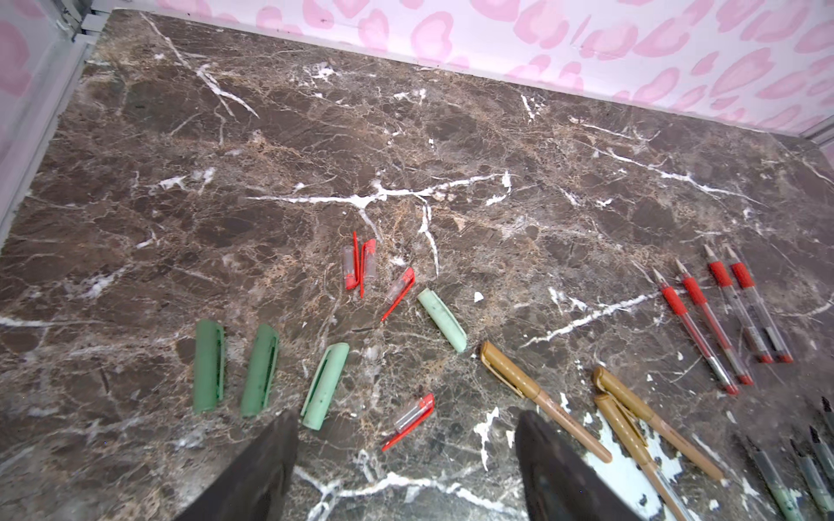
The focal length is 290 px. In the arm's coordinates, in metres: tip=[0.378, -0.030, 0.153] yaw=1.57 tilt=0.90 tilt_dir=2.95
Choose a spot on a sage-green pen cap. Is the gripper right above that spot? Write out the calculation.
Sage-green pen cap: pixel (441, 315)
Going straight down, the gripper lands at: (363, 408)
Offset right in the picture ~ 0.062 m
Offset up in the picture ~ 0.068 m
Picture right, in the arm's axes = (cos(yaw), sin(yaw)) = (cos(1.57), sin(1.57)) = (0.001, 1.000)
Picture up, in the arm's axes = (-sin(yaw), cos(yaw)) = (-1.000, 0.001)
Move = offset right * picture right + offset up * picture up = 0.062 * (0.001, 1.000) + 0.068 * (-1.000, 0.001) = (-0.068, 0.062) m
Goal = tip + move = (0.378, -0.030) + (-0.068, 0.062) = (0.310, 0.032) m
Distance to move = sqrt((-0.068)**2 + 0.062**2) = 0.092 m
Lined up (within 0.02 m)? 0.092 >= 0.02, so no
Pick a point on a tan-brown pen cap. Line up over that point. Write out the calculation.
Tan-brown pen cap: pixel (606, 382)
Going straight down, the gripper lands at: (363, 408)
Offset right in the picture ~ 0.218 m
Offset up in the picture ~ 0.018 m
Picture right, in the arm's axes = (cos(yaw), sin(yaw)) = (cos(1.57), sin(1.57)) = (0.001, 1.000)
Picture up, in the arm's axes = (-sin(yaw), cos(yaw)) = (-1.000, 0.001)
Move = offset right * picture right + offset up * picture up = 0.218 * (0.001, 1.000) + 0.018 * (-1.000, 0.001) = (-0.018, 0.218) m
Goal = tip + move = (0.378, -0.030) + (-0.018, 0.218) = (0.360, 0.188) m
Distance to move = sqrt((-0.018)**2 + 0.218**2) = 0.219 m
Lined up to begin with (within 0.02 m)? 0.219 >= 0.02, so no
